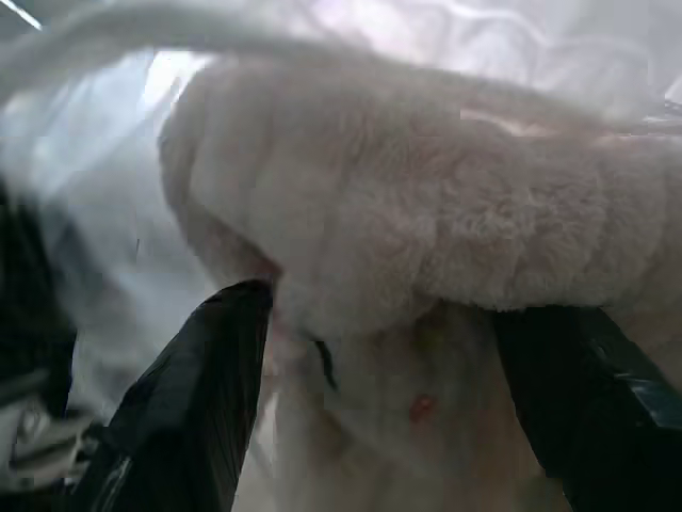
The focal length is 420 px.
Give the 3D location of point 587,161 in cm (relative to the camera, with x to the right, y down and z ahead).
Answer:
(4.0, -1.5, 6.6)

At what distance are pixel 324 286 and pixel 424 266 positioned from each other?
0.017m

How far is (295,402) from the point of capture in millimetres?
108

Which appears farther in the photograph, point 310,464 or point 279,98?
point 310,464

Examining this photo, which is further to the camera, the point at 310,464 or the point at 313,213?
the point at 310,464

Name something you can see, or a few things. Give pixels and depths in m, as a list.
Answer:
- towel [426,246]: 0.063 m

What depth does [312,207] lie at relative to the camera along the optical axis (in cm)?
6.7

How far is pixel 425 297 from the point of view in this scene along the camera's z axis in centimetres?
6.8

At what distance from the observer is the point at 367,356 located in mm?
92

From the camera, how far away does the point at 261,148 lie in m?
0.071

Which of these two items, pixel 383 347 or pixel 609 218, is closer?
pixel 609 218

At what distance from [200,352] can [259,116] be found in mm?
40

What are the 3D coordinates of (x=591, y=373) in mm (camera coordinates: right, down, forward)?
(38, 17, 61)

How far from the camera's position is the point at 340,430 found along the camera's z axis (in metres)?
0.107

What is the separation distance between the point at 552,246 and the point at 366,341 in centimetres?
4.1

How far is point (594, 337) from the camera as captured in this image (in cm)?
6.3

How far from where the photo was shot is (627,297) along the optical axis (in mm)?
69

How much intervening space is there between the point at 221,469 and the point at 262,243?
0.126 ft
